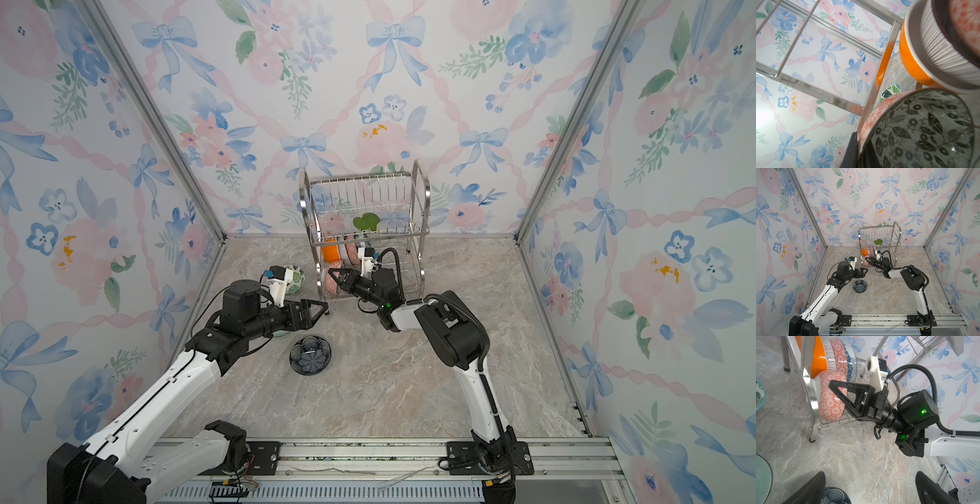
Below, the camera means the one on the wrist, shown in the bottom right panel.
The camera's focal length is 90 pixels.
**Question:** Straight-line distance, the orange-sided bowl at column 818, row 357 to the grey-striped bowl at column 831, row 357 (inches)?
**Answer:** Roughly 1.2 inches

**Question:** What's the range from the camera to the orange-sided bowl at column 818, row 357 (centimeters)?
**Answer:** Roughly 22.6 centimeters

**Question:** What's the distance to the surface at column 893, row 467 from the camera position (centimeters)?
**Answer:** Roughly 38.6 centimeters

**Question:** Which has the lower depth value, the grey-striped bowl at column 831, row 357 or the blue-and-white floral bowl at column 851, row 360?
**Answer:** The grey-striped bowl

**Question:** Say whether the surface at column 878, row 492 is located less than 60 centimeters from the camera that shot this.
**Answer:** Yes

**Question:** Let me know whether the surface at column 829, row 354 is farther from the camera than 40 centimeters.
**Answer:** No

